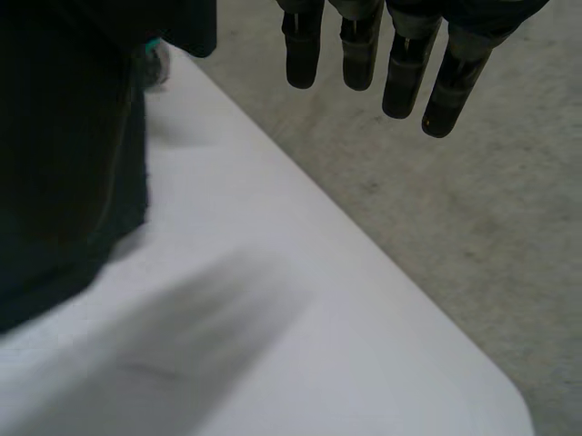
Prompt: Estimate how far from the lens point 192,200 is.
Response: 40.2 centimetres

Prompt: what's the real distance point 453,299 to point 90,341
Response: 59.6 centimetres

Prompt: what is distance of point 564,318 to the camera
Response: 57.1 centimetres

